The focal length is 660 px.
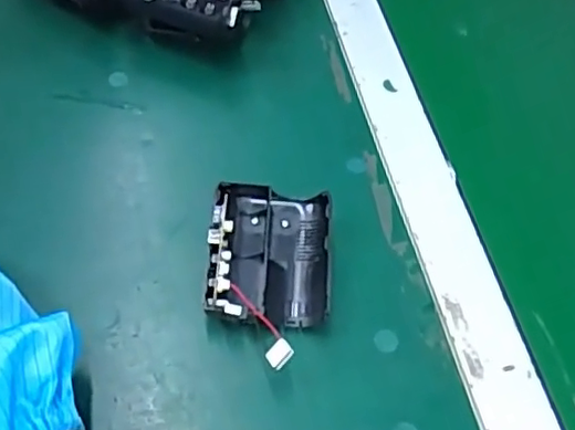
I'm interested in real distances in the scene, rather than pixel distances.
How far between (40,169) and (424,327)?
0.256 m

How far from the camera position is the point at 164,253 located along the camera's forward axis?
1.283 ft

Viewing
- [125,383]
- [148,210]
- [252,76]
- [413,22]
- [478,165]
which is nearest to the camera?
[125,383]

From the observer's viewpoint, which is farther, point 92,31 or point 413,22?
point 413,22

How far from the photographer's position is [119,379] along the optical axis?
350 millimetres

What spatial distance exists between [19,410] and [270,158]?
236mm

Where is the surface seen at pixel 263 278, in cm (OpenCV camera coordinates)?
(-1.4, 3.6, 38.2)

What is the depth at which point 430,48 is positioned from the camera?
0.789 m

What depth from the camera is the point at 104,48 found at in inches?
18.33

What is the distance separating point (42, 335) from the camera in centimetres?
26.3

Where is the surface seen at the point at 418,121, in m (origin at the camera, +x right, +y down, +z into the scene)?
(0.091, -0.066, 0.464)

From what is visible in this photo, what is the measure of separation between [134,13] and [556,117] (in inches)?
24.31

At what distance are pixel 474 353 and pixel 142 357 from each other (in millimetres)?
183

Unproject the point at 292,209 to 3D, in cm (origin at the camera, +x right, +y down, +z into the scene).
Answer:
(0.3, -0.4, 40.0)

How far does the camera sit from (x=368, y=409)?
14.09 inches

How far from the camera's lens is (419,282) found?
399 mm

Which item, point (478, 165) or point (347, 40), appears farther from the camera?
point (478, 165)

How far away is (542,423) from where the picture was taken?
0.362 m

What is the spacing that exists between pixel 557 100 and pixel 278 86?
0.524 meters

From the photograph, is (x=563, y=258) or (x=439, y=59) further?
(x=563, y=258)

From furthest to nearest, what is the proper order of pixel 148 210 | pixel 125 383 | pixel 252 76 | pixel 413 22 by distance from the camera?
pixel 413 22 → pixel 252 76 → pixel 148 210 → pixel 125 383

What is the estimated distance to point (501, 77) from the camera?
0.820m

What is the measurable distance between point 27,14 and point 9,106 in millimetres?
83
